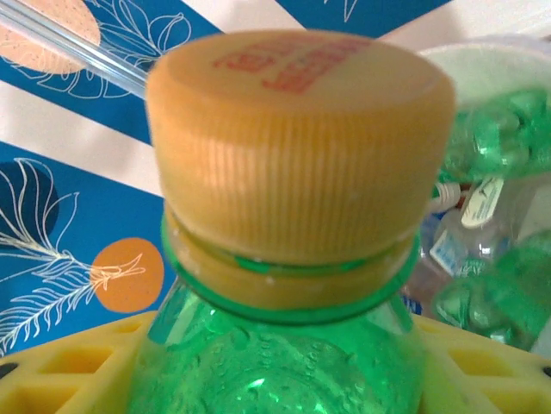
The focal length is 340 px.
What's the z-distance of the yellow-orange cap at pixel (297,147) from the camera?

~5.1cm.

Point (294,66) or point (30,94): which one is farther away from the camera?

Point (30,94).

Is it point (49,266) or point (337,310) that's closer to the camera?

Point (337,310).

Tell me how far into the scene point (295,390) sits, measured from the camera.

~6.7cm.

